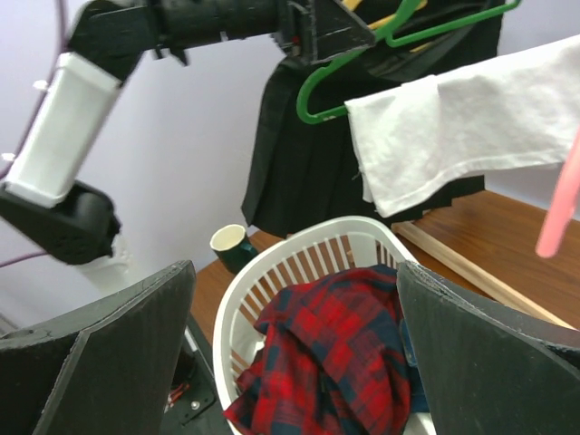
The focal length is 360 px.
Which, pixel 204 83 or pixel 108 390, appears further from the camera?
pixel 204 83

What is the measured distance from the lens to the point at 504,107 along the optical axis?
461 mm

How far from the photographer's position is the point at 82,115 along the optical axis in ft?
1.211

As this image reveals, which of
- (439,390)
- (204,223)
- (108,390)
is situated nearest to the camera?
(108,390)

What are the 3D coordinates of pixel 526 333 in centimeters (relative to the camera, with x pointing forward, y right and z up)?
(7.2, 4.7, -2.3)

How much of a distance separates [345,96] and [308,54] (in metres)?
0.149

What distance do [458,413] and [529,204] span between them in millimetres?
820

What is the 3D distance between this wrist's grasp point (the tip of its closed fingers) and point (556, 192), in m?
0.169

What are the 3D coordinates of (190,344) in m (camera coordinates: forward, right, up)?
(0.740, -0.222, -0.254)

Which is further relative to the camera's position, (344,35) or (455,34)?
(455,34)

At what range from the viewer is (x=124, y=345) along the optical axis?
89 millimetres

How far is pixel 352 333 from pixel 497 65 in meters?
0.383

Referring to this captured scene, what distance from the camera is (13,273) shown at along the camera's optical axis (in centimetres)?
72.9

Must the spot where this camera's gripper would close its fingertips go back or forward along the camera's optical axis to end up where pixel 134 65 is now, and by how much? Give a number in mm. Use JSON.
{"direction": "forward", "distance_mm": 208}

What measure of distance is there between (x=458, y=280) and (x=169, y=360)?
65.1 cm

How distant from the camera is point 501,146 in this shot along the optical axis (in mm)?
496

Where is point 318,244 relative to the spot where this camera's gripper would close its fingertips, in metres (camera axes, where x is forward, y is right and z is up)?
(0.530, 0.042, -0.022)

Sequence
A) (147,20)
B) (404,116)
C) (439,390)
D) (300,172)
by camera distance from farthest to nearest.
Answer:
(300,172) > (404,116) > (147,20) > (439,390)

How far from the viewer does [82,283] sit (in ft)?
2.665

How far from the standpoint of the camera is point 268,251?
2.129ft

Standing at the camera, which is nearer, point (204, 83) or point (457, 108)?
point (457, 108)

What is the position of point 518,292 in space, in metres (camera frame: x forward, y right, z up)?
(0.618, 0.388, -0.121)

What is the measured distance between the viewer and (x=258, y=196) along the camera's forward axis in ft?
2.000

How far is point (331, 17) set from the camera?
1.147ft

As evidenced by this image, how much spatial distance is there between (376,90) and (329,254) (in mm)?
321

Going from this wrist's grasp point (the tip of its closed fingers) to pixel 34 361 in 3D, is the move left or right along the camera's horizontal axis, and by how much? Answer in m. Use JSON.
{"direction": "left", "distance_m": 0.043}

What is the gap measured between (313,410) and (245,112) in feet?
2.216
